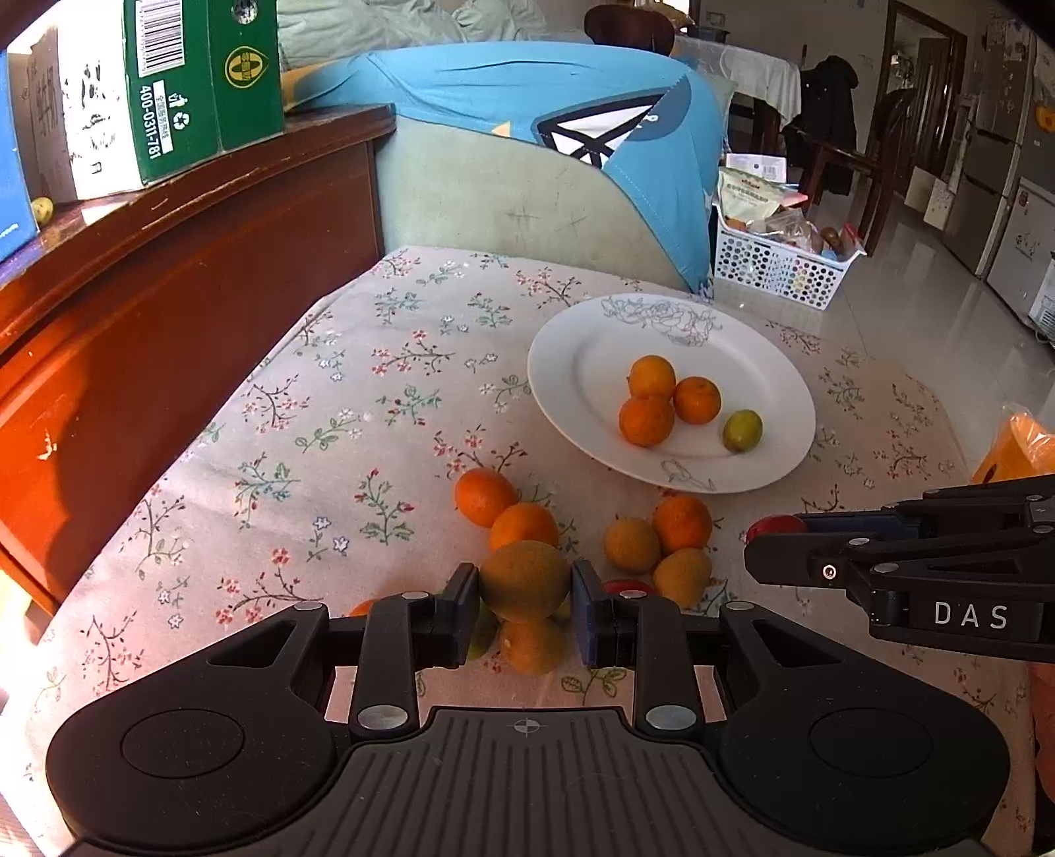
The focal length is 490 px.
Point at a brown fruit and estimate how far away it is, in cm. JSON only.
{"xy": [683, 575], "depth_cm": 21.3}
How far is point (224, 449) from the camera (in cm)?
28.0
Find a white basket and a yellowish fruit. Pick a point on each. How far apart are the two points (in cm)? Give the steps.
White basket: pixel (789, 272), depth ≈ 110.7 cm
Yellowish fruit: pixel (525, 581), depth ≈ 13.9 cm
Difference in the image plane ≈ 86.5 cm
Depth difference = 110.7 − 13.9 = 96.8 cm
Total distance = √(difference in the image plane² + depth difference²) = √(86.5² + 96.8²) = 129.8 cm
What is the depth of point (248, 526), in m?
0.244
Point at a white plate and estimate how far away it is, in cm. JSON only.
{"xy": [584, 352], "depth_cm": 34.7}
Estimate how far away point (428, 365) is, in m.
0.344
